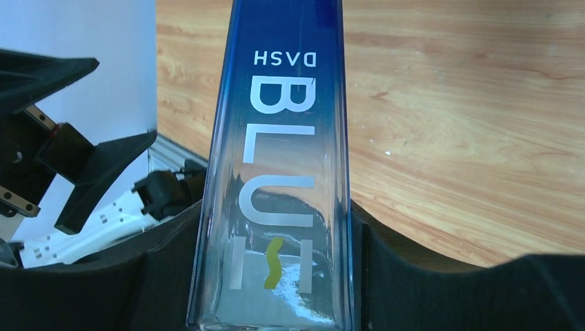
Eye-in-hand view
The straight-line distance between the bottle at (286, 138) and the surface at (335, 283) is 0.059 metres.
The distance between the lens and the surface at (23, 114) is 0.263 metres.
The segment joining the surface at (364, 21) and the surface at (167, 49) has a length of 0.499 metres.
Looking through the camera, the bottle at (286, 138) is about 0.124 metres away.
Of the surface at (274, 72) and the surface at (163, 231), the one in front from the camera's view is the surface at (163, 231).
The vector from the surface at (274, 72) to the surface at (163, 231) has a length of 0.083 metres.
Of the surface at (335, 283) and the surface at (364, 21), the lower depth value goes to the surface at (335, 283).
